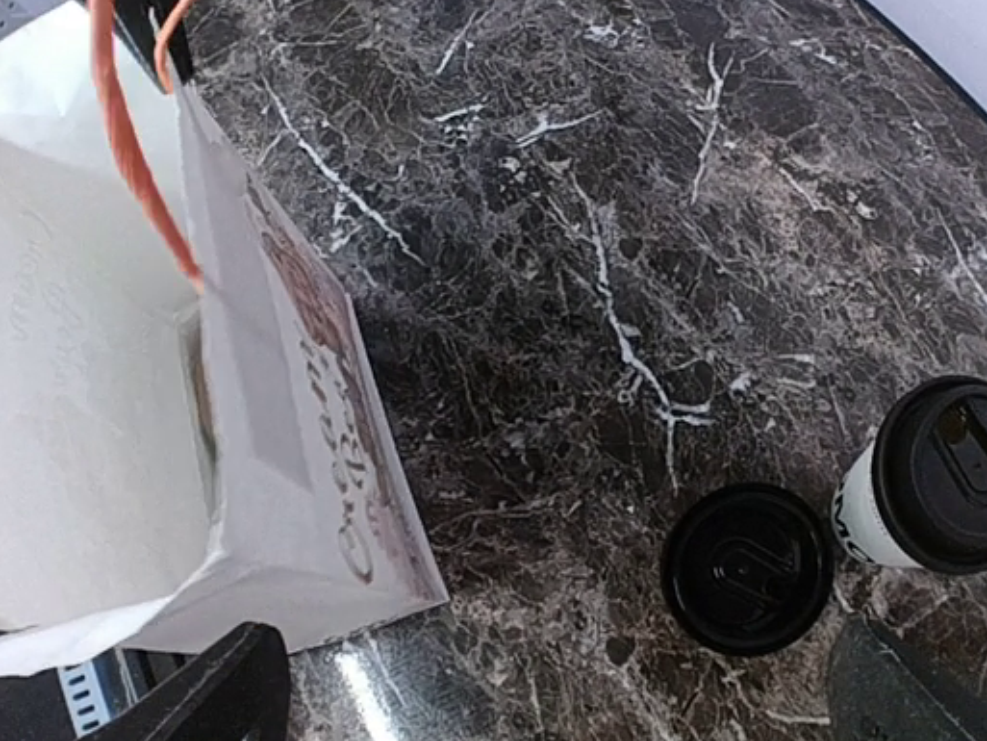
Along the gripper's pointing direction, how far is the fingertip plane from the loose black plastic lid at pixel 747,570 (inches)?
6.9 in.
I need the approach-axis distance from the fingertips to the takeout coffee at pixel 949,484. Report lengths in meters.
0.123 m.
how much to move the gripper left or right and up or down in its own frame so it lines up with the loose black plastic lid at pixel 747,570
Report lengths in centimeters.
Right 9.9 cm and down 16.2 cm.
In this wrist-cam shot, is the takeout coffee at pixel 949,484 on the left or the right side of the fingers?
Right.
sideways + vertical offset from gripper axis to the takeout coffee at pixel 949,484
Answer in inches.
Right 6.3 in and down 2.7 in.
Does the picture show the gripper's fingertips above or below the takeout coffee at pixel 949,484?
Below.
